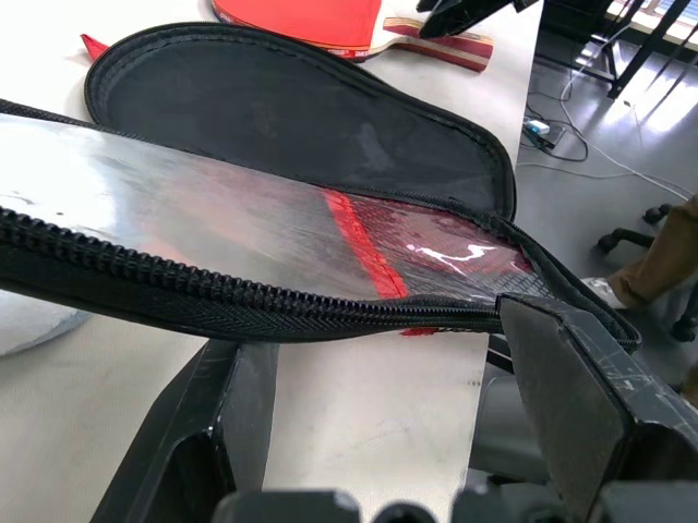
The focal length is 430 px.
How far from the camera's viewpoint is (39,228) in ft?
0.206

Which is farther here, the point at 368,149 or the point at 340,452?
the point at 368,149

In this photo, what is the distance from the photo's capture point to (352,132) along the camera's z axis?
287 millimetres

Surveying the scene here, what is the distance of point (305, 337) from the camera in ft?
0.271

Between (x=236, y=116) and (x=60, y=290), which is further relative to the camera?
(x=236, y=116)

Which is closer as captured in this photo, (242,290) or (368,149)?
(242,290)

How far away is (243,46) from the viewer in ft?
1.014

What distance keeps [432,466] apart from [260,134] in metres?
0.205

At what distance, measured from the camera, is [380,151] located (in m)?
0.282

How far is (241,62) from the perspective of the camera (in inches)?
11.76

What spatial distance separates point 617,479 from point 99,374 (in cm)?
16.7

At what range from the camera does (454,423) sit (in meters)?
0.184

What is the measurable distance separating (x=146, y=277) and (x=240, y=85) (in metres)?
0.251

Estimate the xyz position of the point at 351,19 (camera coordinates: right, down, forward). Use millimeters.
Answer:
(3, -218, 378)

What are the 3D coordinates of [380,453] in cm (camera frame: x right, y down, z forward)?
(1.3, 7.7, 17.1)

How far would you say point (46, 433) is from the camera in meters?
0.147

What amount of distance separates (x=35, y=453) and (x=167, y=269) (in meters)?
0.125

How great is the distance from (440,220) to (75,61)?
0.794 feet

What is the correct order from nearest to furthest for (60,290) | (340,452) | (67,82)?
1. (60,290)
2. (340,452)
3. (67,82)

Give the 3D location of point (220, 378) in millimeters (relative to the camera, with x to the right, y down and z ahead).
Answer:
(-20, 19, 68)

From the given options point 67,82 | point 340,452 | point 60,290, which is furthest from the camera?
point 67,82

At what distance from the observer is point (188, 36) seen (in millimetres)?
295
